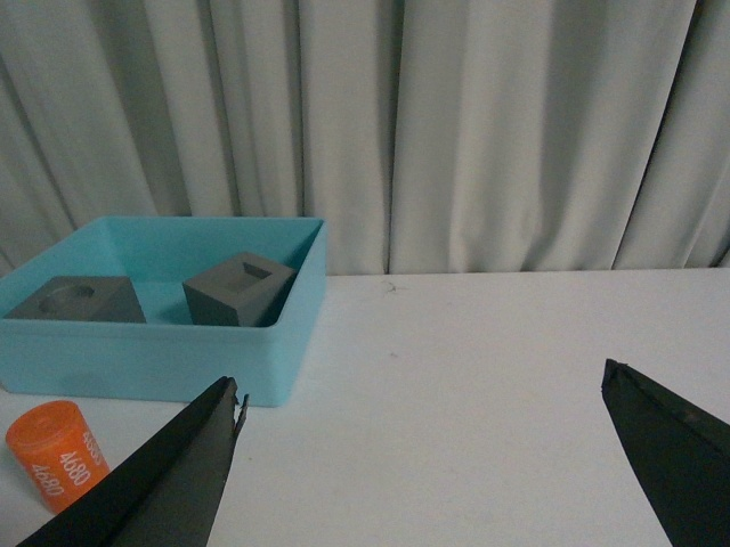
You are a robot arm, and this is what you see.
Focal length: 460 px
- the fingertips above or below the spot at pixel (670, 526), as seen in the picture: above
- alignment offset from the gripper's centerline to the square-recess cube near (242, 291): 13.9 cm left; 18.0 cm down
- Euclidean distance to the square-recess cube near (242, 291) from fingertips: 40.1 cm
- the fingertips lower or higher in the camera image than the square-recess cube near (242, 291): lower
